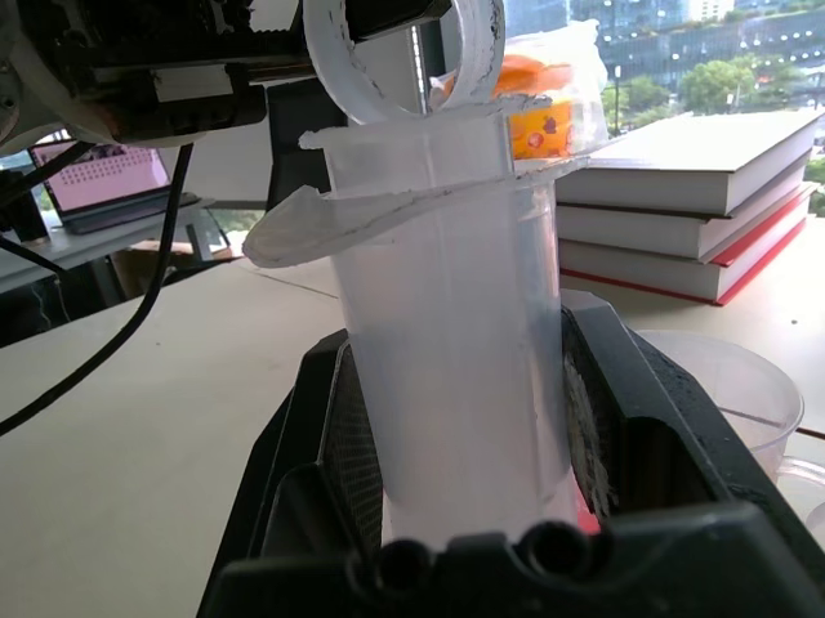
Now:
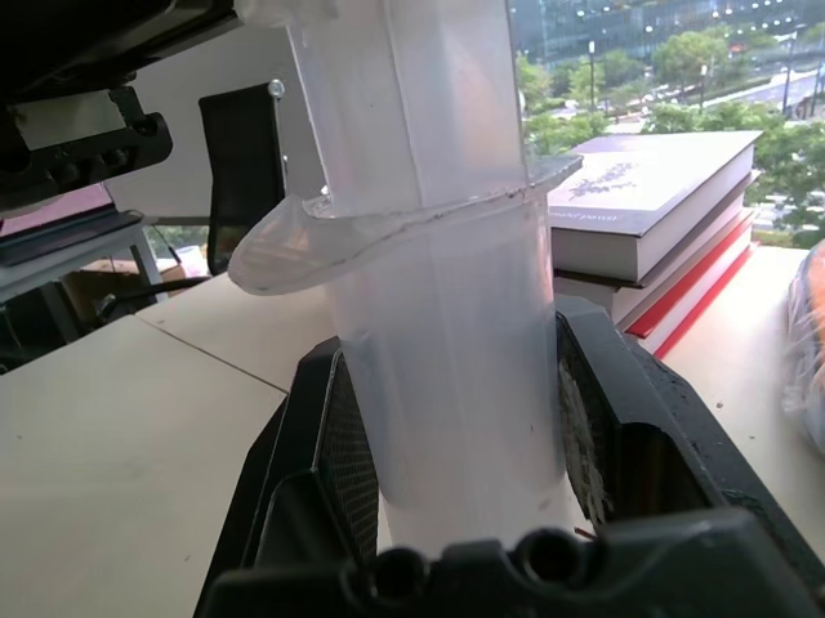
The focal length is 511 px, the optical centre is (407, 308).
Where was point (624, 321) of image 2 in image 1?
[707, 258]
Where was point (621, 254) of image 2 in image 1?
[713, 197]
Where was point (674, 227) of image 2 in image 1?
[754, 181]
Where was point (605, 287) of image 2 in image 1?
[695, 226]
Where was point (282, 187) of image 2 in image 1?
hidden
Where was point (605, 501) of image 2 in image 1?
on the gripper
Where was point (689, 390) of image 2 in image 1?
on the gripper
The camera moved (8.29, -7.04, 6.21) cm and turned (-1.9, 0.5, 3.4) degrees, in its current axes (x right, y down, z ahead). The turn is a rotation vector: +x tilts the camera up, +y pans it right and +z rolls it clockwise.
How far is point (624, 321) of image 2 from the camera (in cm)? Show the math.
Same point in image 1: (707, 258)
Lens distortion: small
Without the rotation = (707, 258) rotated by (1.9, -0.5, -3.4) degrees = (698, 224)
Shift in y = 224 - 321 = -97 px
Pixels from centre = 224 - 308 = -84 px
Depth = (focal length * move down - pixels from centre * move ahead) / shift = (511 * (-7.04) - (-84) * 6.21) / (-97) = (-3597.44 - (-521.64)) / (-97) = -3075.8 / (-97) = 31.7 cm
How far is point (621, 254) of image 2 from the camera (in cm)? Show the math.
Same point in image 1: (713, 197)
Lens distortion: small
Without the rotation = (713, 197) rotated by (1.9, -0.5, -3.4) degrees = (702, 162)
Shift in y = 162 - 254 = -92 px
Pixels from centre = 162 - 308 = -146 px
Depth = (focal length * move down - pixels from centre * move ahead) / shift = (511 * (-7.04) - (-146) * 6.21) / (-92) = (-3597.44 - (-906.66)) / (-92) = -2690.78 / (-92) = 29.2 cm
